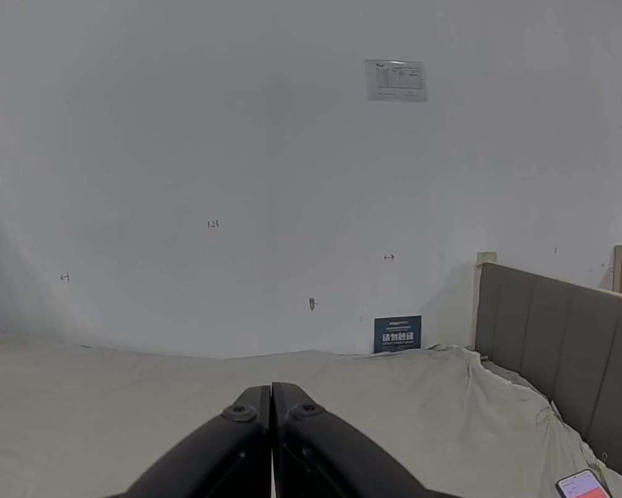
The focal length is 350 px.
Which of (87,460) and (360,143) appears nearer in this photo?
(87,460)

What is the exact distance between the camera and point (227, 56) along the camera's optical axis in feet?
3.71

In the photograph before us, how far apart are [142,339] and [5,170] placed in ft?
3.25

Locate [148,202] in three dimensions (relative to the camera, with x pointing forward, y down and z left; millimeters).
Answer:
(1163, -165, 584)

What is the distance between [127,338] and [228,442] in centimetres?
134.3

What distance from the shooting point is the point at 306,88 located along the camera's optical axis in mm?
1155

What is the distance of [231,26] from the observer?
1.12 meters

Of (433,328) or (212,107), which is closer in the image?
(212,107)

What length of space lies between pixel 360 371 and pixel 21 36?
6.709 feet

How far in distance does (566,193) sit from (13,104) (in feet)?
8.01

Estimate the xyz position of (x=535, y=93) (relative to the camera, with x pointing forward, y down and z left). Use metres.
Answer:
(1.183, -0.625, -0.947)

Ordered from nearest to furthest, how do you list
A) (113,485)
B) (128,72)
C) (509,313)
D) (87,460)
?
1. (113,485)
2. (87,460)
3. (509,313)
4. (128,72)

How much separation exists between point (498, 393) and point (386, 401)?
0.29 m

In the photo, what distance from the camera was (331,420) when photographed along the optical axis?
3.23 inches

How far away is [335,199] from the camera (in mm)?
1191

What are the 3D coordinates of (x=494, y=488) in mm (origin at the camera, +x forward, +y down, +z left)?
(467, 412, -326)

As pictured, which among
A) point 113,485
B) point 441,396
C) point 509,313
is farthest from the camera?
point 509,313

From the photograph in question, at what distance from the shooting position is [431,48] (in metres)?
1.16

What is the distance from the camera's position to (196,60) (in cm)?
112.8

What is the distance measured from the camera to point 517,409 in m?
0.68

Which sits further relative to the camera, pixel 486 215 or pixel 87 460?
pixel 486 215

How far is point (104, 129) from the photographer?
1.13 meters

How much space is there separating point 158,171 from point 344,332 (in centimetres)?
88.1
